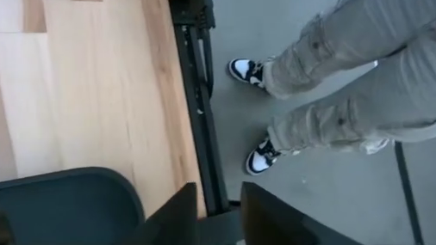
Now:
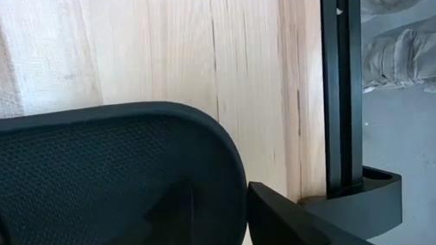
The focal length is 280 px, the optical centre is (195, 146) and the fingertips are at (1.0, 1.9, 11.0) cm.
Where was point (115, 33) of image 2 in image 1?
[73, 132]
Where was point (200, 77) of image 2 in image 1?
[121, 153]
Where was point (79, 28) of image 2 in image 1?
[52, 132]
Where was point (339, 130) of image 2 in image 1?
[210, 179]
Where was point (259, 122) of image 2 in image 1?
[158, 175]
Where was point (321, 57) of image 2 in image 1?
[192, 137]
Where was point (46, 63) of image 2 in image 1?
[32, 151]
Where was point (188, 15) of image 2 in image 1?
[113, 119]
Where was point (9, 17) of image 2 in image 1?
[14, 125]
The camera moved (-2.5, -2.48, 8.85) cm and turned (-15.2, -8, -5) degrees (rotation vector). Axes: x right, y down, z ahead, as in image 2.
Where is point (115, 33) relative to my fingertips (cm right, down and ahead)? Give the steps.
Same point in image 1: (73, 132)
Lens distortion: small, but the parallax is too slight for a reliable depth
Depth by eye ≈ 10.1 cm
Right of the camera = (x - centre x) × depth / focal length = (115 - 195) × 10.1 / 280 = -2.9 cm
Down from the camera = (y - centre y) × depth / focal length = (33 - 146) × 10.1 / 280 = -4.1 cm
Offset = (right, down, depth) - fingertips = (-2.9, -4.1, 10.1) - (1.0, 1.9, 11.0) = (-3.9, -6.0, -0.9) cm
Would closing now pinch that exact spot? no
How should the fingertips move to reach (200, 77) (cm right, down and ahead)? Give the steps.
Same point in image 1: (121, 153)
Lens distortion: small
Corrected for the turn = (121, 153) rotated by (15.2, 8, 5) degrees = (163, 73)
Disparity in x = 163 - 200 = -37 px
Pixels from centre = 163 - 195 = -32 px
Depth = (focal length × move right - pixels from centre × move ahead) / disparity = (280 × (-2.5) - (-32) × 8.85) / (-37) = (-700 - (-283.2)) / (-37) = -416.8 / (-37) = 11.3 cm
Right of the camera = (x - centre x) × depth / focal length = (200 - 195) × 11.3 / 280 = 0.2 cm
Down from the camera = (y - centre y) × depth / focal length = (77 - 146) × 11.3 / 280 = -2.8 cm
Offset = (right, down, depth) - fingertips = (0.2, -2.8, 11.3) - (1.0, 1.9, 11.0) = (-0.8, -4.7, 0.3) cm
Would closing now pinch that exact spot? no
